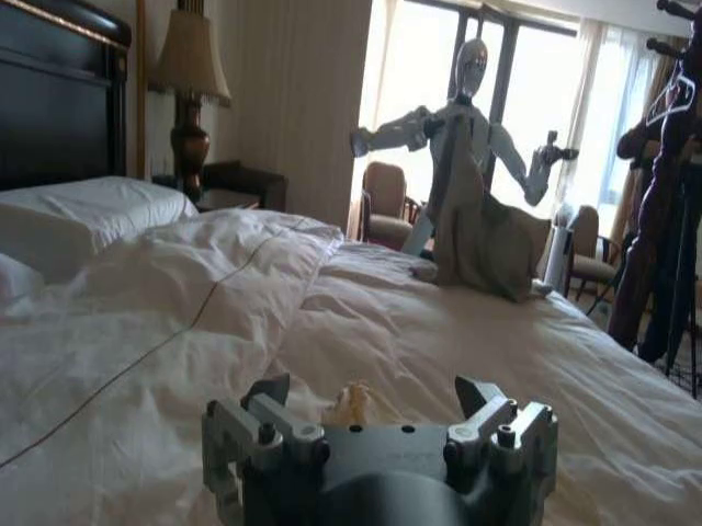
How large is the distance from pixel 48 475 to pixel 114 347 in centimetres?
25.3

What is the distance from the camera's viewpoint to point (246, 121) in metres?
3.37

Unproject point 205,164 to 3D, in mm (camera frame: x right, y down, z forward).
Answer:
(-1190, -597, 2792)

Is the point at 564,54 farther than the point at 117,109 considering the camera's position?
Yes

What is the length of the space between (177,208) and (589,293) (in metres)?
4.82

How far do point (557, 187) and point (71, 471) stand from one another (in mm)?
5012

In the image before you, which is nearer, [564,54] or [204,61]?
[204,61]

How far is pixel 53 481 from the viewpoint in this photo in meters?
0.35

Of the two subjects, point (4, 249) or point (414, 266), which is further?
point (414, 266)

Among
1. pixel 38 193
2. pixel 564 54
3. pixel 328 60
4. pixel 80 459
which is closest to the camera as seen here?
pixel 80 459

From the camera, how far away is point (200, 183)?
2.12m

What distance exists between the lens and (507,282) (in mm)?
1367

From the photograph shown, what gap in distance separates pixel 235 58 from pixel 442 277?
2624 mm

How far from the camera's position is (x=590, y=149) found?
435.9cm

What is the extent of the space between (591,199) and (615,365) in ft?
13.68

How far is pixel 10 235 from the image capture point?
36.62 inches

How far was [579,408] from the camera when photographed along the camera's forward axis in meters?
0.75

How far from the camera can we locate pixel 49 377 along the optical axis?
48.1cm

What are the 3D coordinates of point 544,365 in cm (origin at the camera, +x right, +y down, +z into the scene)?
(47.0, 18.7, 89.3)

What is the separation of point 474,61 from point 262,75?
222.9 cm

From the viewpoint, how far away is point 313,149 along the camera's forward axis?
3432 millimetres

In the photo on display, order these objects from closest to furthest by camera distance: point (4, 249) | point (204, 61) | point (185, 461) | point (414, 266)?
point (185, 461) < point (4, 249) < point (414, 266) < point (204, 61)

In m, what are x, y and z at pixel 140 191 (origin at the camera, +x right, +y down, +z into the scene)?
(-0.873, -0.227, 1.431)
